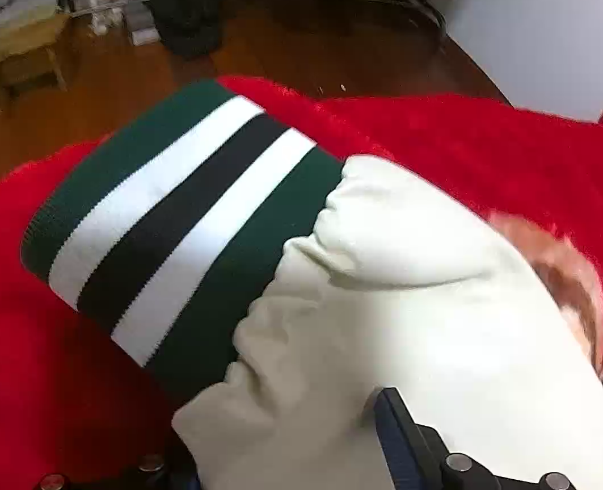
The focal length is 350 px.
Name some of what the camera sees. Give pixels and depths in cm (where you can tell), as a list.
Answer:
- wooden floor (102, 72): 65.4 cm
- white wall (584, 21)
- small stool (28, 61)

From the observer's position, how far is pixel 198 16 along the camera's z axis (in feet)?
2.357

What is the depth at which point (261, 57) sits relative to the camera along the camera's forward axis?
0.759 metres

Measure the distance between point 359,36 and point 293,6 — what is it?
0.760ft

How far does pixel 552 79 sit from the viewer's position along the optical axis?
0.821 meters

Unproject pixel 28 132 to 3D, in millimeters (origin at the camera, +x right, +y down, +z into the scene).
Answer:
(-570, -270, 545)

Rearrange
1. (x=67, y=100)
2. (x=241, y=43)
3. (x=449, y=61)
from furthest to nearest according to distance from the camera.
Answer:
1. (x=449, y=61)
2. (x=241, y=43)
3. (x=67, y=100)

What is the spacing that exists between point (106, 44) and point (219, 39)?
0.999 feet

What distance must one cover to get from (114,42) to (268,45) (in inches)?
16.13

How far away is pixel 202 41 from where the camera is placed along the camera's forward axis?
0.741 meters

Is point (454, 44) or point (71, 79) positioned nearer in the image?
point (71, 79)

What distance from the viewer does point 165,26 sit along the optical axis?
718 millimetres

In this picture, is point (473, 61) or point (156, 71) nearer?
point (156, 71)

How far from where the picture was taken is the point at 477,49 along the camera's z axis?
1042 millimetres

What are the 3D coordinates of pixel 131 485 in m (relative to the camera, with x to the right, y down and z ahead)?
(-0.040, 0.053, 0.059)

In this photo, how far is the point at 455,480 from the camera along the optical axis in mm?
59

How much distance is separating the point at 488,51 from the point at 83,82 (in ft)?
4.173

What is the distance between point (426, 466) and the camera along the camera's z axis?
6.5 centimetres
